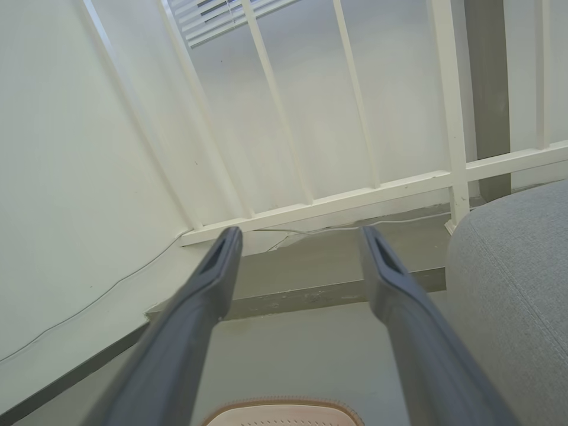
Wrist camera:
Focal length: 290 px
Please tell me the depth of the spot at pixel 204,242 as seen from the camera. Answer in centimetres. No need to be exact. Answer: 101 centimetres.
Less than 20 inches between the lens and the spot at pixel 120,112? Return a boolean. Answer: False
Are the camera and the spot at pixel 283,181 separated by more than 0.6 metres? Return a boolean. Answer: True
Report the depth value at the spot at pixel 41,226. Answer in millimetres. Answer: 753 millimetres.
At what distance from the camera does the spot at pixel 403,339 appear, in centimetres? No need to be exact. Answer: 7 centimetres.
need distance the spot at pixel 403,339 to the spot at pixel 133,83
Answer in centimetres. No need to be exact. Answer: 95 centimetres.
